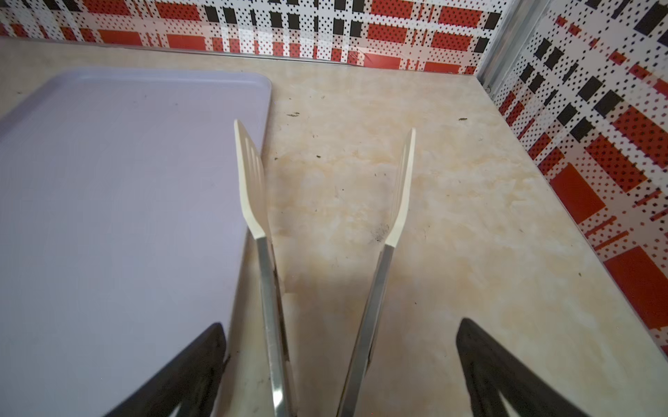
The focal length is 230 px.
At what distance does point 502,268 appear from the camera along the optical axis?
20.2 cm

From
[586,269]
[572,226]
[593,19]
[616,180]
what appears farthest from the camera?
[593,19]

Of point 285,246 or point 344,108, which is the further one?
point 344,108

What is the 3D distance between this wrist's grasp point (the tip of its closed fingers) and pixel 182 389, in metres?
0.05

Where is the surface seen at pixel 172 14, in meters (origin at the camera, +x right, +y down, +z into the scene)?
(-0.285, -0.303, 0.399)

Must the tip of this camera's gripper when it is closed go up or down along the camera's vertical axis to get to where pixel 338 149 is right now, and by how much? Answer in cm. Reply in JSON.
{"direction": "up", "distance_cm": 10.8}

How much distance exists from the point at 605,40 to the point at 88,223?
55.7cm

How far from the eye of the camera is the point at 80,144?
0.24 metres

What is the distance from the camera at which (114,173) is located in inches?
8.76

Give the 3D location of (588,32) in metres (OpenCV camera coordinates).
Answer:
(0.310, -0.199, 0.290)

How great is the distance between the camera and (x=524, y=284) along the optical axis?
0.20m

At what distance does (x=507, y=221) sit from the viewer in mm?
231

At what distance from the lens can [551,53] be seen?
336 mm

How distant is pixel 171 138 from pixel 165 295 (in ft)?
0.55

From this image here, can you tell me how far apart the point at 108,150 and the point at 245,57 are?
0.24m

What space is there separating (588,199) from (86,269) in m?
0.50

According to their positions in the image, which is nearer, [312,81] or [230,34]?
[312,81]

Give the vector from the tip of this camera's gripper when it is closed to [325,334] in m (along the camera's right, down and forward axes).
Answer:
(-0.008, 0.035, 0.068)

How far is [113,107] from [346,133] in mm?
279

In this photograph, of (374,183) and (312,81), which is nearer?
(374,183)

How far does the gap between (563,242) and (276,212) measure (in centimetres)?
27.2

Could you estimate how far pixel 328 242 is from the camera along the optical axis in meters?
0.20

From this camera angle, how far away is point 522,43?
381mm

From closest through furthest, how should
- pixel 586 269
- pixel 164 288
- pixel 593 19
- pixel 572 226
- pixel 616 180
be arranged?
pixel 164 288 < pixel 586 269 < pixel 572 226 < pixel 616 180 < pixel 593 19

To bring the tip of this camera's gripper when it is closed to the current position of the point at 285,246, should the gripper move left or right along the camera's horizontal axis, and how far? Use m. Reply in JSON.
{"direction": "left", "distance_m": 0.044}

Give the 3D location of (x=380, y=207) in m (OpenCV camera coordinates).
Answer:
(0.040, 0.003, 0.229)

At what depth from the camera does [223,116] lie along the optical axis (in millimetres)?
281
